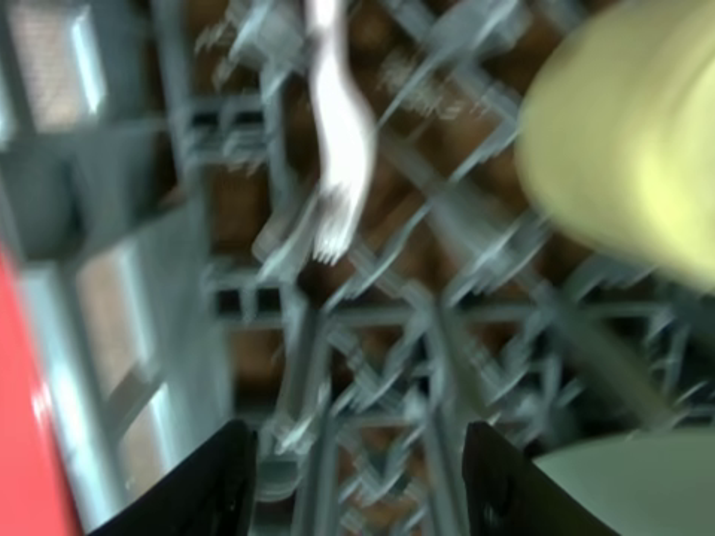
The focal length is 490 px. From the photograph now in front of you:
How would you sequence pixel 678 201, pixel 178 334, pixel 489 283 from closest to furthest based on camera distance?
pixel 678 201, pixel 178 334, pixel 489 283

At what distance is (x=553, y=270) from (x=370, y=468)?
126 mm

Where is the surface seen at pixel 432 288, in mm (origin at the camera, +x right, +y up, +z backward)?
(33, -9, -211)

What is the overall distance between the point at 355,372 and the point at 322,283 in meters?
0.044

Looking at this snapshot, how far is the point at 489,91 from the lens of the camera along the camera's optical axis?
0.597 ft

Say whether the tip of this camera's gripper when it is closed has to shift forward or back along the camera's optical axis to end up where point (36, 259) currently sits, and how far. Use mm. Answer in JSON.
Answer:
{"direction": "forward", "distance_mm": 19}

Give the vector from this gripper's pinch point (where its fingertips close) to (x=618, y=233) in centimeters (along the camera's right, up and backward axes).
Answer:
(5.6, 4.2, -0.7)

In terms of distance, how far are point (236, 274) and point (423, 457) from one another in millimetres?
125

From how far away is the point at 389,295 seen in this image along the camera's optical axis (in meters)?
0.210

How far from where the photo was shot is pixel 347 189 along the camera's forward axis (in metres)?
0.152

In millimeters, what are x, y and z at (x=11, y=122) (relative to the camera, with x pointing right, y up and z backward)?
(-75, 31, -103)

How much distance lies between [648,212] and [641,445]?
3.10 inches

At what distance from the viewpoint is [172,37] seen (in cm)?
17.7

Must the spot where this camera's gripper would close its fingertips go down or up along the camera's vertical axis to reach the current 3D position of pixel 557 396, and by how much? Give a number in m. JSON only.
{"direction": "down", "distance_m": 0.023}

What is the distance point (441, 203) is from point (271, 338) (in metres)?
0.097

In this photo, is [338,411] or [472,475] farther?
[338,411]

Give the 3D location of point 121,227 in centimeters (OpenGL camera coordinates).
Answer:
(-7.1, 1.2, -14.5)

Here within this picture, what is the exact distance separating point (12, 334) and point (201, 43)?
16.4 centimetres

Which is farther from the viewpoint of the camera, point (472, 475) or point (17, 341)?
point (17, 341)

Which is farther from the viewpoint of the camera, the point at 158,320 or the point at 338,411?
the point at 338,411

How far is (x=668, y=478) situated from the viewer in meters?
0.126

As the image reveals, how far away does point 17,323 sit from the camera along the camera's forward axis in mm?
226

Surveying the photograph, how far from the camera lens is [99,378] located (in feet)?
0.431

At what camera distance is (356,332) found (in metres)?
0.215

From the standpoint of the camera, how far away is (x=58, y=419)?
125 millimetres

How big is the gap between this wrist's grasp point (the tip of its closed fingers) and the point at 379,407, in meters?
0.134

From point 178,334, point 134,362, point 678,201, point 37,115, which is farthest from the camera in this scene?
point 178,334
